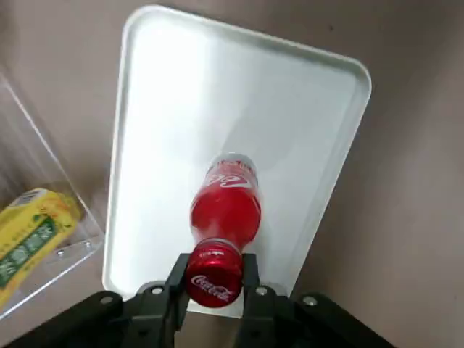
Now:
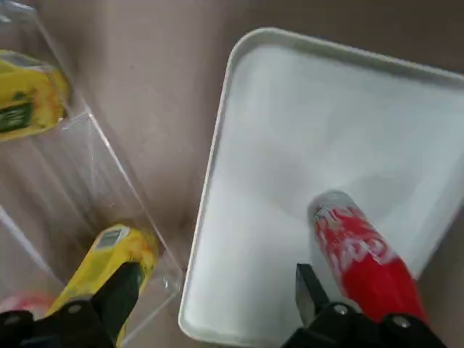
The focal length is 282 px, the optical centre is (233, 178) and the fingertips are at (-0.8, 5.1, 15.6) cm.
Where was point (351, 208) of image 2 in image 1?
[241, 161]
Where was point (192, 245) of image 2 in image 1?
[109, 198]
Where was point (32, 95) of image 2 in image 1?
out of view
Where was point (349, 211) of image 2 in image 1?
[236, 163]
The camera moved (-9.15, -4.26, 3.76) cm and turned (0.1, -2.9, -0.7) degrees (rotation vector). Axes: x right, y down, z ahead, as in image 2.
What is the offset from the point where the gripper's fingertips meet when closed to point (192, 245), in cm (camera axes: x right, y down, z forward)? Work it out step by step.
In image 1: (109, 198)
Lens distortion: small
With the camera's turn undone = (109, 198) rotated by (-0.1, 2.9, 0.7) degrees = (125, 197)
Parallax in x = 125 - 192 = -67 px
Pixels from centre = 125 - 233 = -108 px
Depth = (focal length * move right - pixels from centre * move ahead) / parallax = (282 * (-9.15) - (-108) * 3.76) / (-67) = (-2580.3 - (-406.08)) / (-67) = -2174.22 / (-67) = 32.5 cm
Right of the camera = (x - centre x) * depth / focal length = (192 - 233) * 32.5 / 282 = -4.7 cm
Down from the camera = (y - centre y) * depth / focal length = (245 - 178) * 32.5 / 282 = 7.7 cm
From the fingertips = (right, down, depth) - fingertips = (-4.7, 7.7, 32.5) - (-0.8, 5.1, 15.6) = (-3.9, 2.6, 16.9) cm
If I closed now, would that point be between the fingertips? no
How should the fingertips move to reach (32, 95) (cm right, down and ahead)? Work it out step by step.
In image 1: out of view, so can't triangulate
Estimated depth: about 21.7 cm
Right of the camera = (x - centre x) * depth / focal length = (32 - 233) * 21.7 / 282 = -15.5 cm
Down from the camera = (y - centre y) * depth / focal length = (95 - 178) * 21.7 / 282 = -6.4 cm
From the fingertips = (right, down, depth) - fingertips = (-15.5, -6.4, 21.7) - (-0.8, 5.1, 15.6) = (-14.7, -11.5, 6.1) cm
If I closed now, would that point be between the fingertips? no
